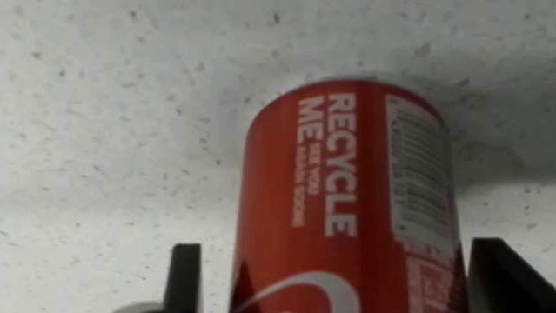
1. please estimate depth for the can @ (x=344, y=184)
About 5.7 inches from the camera.
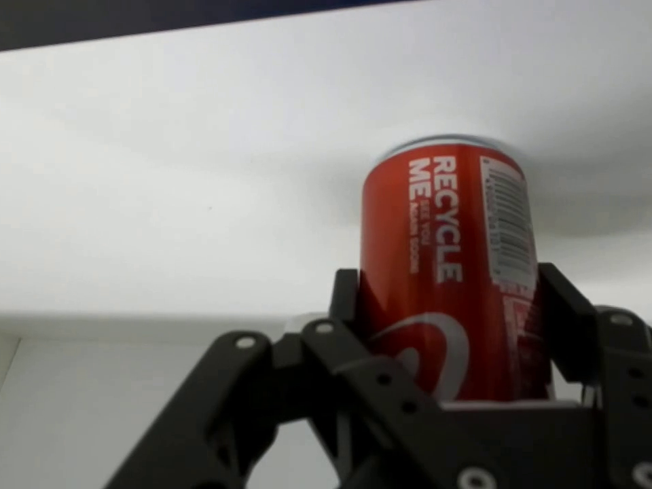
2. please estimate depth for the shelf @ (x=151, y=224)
About 9.4 inches from the camera.
